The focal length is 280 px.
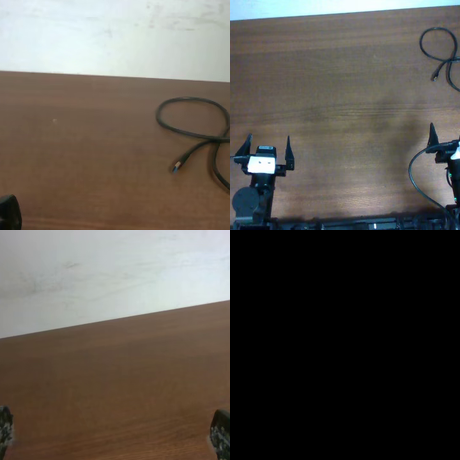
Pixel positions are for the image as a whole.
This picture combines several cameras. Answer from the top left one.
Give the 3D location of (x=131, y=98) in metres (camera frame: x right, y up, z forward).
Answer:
(0.035, 0.033, 0.543)

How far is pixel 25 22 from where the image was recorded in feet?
1.968

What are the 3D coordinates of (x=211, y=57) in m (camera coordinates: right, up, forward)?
(0.212, 0.127, 0.579)

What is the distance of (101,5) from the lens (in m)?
0.560

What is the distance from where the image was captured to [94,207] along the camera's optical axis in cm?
31.5

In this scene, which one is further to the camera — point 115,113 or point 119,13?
point 119,13

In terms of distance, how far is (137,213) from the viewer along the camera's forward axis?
304 mm

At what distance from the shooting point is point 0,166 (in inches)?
15.07

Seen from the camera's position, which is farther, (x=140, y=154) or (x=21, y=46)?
(x=21, y=46)

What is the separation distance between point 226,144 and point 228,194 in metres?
0.106

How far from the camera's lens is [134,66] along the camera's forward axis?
2.017 feet

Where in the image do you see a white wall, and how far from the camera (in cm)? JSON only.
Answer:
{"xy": [99, 13], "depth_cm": 56.9}

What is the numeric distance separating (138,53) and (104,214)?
1.262 feet

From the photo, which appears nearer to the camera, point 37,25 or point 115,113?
point 115,113

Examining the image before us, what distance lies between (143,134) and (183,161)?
9.0cm

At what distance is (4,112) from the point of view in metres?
0.502

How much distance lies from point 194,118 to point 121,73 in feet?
0.730

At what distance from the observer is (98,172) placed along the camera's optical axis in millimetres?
363
